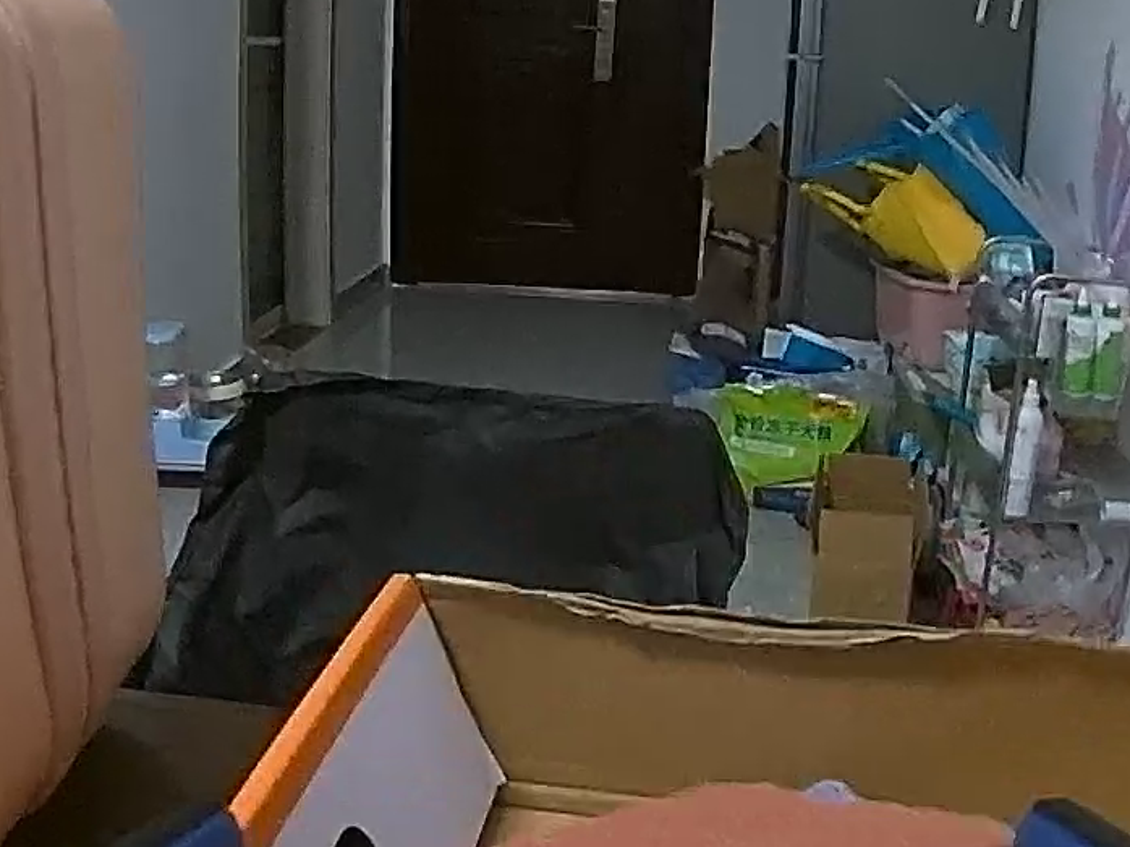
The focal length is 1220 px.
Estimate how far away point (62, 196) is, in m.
0.268
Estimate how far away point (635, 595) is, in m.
1.023
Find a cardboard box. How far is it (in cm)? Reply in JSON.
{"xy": [866, 517], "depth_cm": 190.7}
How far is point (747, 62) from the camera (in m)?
4.213
